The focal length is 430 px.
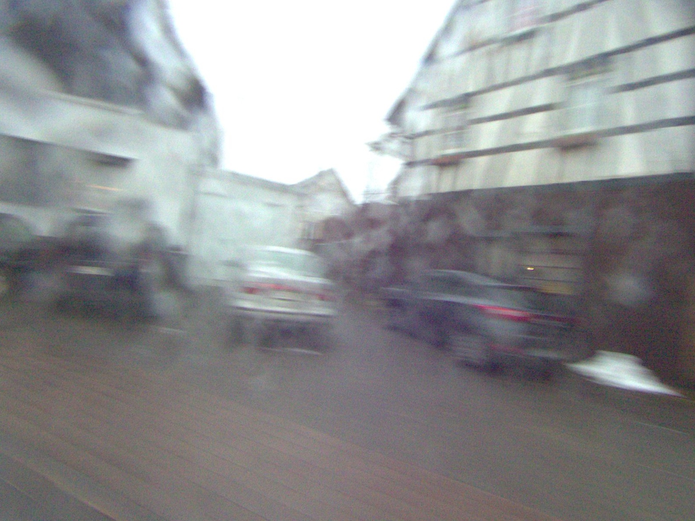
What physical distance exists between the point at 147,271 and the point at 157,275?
17 cm

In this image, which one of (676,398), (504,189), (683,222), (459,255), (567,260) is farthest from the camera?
(459,255)

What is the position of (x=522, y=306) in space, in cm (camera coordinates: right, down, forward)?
(260, 66, 624)

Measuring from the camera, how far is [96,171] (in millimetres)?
11404

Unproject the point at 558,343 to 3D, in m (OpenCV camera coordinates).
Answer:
(3.18, 1.21, 6.29)

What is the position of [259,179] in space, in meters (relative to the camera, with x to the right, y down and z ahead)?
(-2.47, -2.19, 12.28)

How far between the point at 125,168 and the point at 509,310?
10127 mm

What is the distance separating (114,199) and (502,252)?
9834 millimetres

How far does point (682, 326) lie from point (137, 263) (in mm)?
8696

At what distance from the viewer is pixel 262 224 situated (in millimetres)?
12444

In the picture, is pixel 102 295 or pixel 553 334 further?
pixel 102 295

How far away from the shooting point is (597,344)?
24.6 feet

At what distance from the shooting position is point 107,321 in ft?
23.3

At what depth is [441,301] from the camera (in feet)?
24.6

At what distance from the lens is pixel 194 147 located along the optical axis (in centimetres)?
1184

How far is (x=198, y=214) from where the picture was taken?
39.4 ft

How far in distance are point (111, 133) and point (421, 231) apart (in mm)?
8338

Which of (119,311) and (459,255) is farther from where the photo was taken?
(459,255)

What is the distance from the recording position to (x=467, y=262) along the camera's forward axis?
9997 millimetres

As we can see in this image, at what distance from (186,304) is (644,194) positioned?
9.03 m

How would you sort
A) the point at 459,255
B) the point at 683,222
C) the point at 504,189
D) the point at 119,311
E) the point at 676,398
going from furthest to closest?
the point at 459,255 → the point at 504,189 → the point at 119,311 → the point at 683,222 → the point at 676,398

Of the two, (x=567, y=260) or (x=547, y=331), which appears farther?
(x=567, y=260)

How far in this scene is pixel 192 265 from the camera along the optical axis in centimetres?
1192
